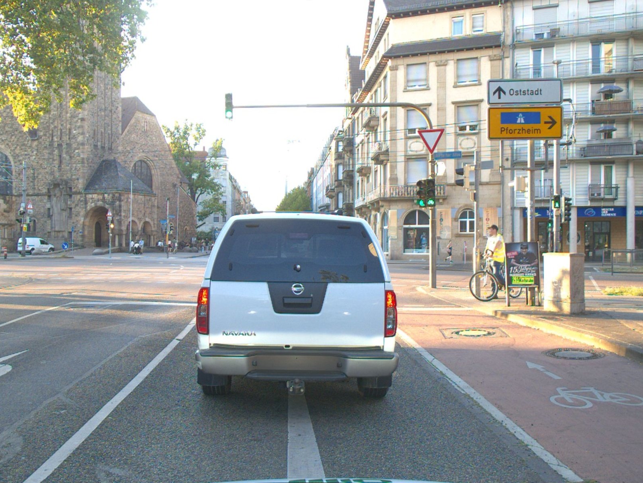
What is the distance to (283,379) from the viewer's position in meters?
5.45

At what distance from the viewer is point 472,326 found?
37.0 feet

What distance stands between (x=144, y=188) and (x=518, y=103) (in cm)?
7045

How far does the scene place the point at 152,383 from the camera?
6.89 meters

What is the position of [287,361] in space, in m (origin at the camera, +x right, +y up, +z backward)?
(-0.29, -0.96, -5.46)

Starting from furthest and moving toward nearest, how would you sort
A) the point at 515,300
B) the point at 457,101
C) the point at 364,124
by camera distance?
the point at 364,124 → the point at 457,101 → the point at 515,300

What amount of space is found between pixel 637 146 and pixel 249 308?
47105 millimetres

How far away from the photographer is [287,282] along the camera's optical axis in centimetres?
546

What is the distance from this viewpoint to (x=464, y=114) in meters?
49.9

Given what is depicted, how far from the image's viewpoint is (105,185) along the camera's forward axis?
75.6 metres

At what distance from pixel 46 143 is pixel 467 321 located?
7593 cm

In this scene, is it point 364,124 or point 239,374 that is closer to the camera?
point 239,374

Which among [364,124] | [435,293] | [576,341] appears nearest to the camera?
[576,341]

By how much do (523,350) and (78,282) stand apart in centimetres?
1837

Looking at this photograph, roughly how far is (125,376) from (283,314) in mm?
2688

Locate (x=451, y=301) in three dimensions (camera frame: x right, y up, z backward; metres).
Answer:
(3.09, -1.36, -15.57)

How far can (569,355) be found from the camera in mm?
8443

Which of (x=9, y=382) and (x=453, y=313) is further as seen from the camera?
(x=453, y=313)

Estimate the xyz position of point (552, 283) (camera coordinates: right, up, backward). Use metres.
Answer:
(4.29, -0.74, -12.18)

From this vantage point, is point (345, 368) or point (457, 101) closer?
point (345, 368)

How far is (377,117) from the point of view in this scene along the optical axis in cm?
5750

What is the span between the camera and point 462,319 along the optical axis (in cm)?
1208

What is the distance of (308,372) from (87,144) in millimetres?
76757
